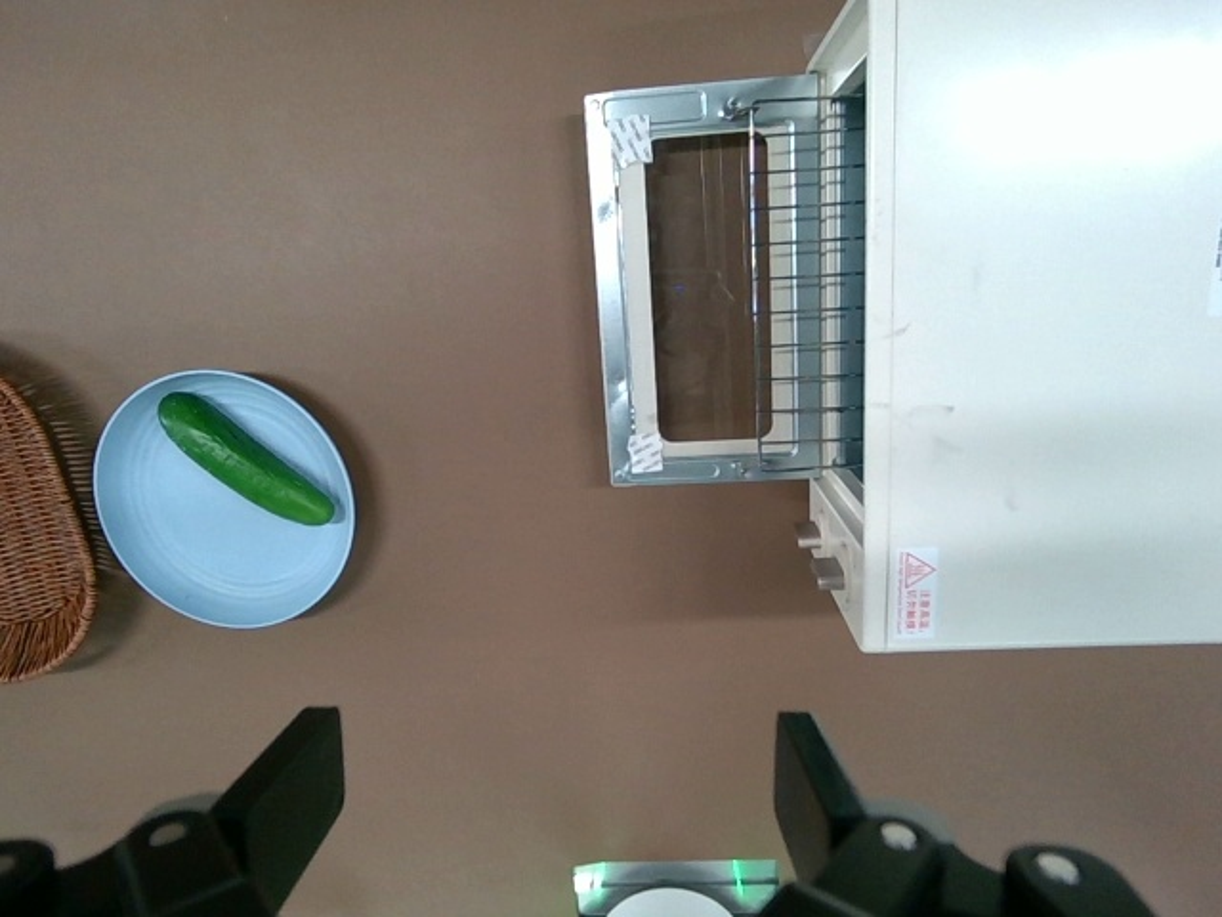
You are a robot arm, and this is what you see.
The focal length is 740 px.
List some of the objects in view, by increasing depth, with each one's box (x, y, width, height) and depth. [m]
white toaster oven: [584, 0, 638, 651]; 0.370 m
green cucumber: [158, 392, 178, 133]; 0.588 m
light blue plate: [94, 371, 261, 258]; 0.645 m
brown wicker basket: [0, 378, 97, 304]; 0.653 m

